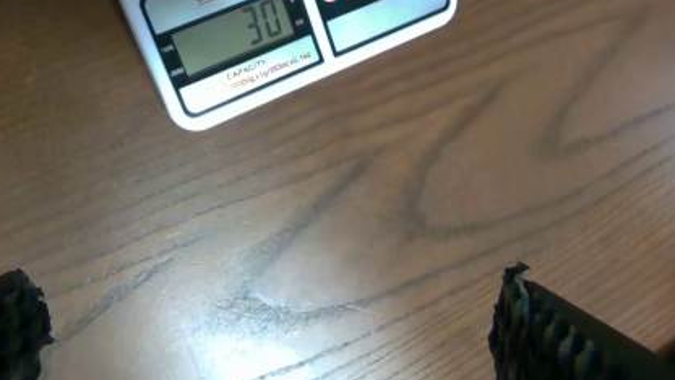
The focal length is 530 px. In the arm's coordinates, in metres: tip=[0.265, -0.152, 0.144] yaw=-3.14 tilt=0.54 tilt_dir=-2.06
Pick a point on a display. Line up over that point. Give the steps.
Display: at (253, 26)
Where the gripper would land: (179, 200)
Offset right in the image ≈ 0.029 m
Offset up in the image ≈ 0.078 m
Image right, in the arm's axes = (cos(yaw), sin(yaw)) = (cos(-3.14), sin(-3.14)) = (-1.000, -0.002)
Image up, in the arm's axes = (-sin(yaw), cos(yaw)) = (0.002, -1.000)
Move = offset right × image right + offset up × image up = 0.029 × (-1.000, -0.002) + 0.078 × (0.002, -1.000) = (-0.029, -0.078) m
New position = tip + move = (0.265, -0.152) + (-0.029, -0.078) = (0.236, -0.230) m
Length of the move = √((-0.029)² + (-0.078)²) = 0.083 m
Lined up to begin with (within 0.02 m)? 0.083 ≥ 0.02, so no
